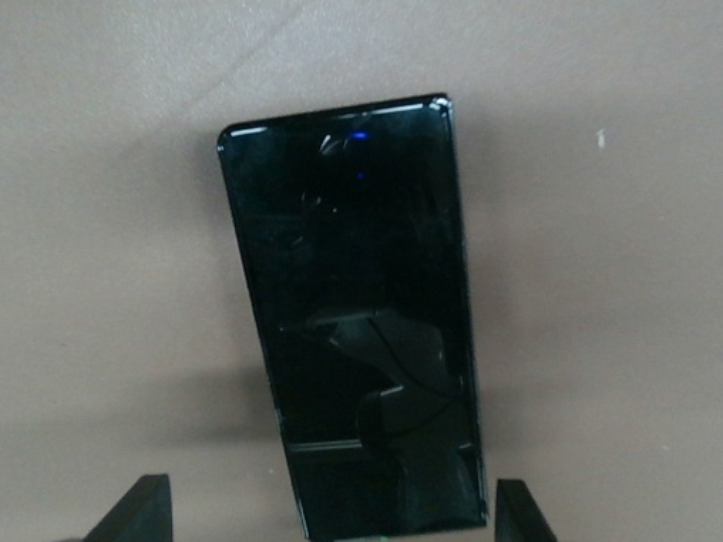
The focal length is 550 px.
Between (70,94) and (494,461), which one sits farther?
(494,461)

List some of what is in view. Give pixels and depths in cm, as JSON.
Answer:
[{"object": "phone", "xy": [350, 312], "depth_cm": 17.8}]

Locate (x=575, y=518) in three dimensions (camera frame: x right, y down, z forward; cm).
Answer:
(8.8, 10.2, 21.9)

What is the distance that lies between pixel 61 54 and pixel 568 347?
0.19 meters

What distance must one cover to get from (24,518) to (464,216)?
0.682ft

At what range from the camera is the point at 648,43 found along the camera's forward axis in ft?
0.55

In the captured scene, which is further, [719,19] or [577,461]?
[577,461]

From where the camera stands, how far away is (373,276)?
6.89 inches

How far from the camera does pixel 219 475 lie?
21.2cm

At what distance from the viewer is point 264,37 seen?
0.17 meters

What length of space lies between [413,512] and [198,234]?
12.7cm

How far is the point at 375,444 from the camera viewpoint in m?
0.19

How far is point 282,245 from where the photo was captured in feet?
0.56

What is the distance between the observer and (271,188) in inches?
6.57

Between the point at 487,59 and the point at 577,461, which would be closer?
the point at 487,59

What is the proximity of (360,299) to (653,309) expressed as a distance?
0.345 ft

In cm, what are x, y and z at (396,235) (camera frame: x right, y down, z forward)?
(1.1, -1.1, 17.1)

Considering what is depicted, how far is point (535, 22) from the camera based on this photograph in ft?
0.54
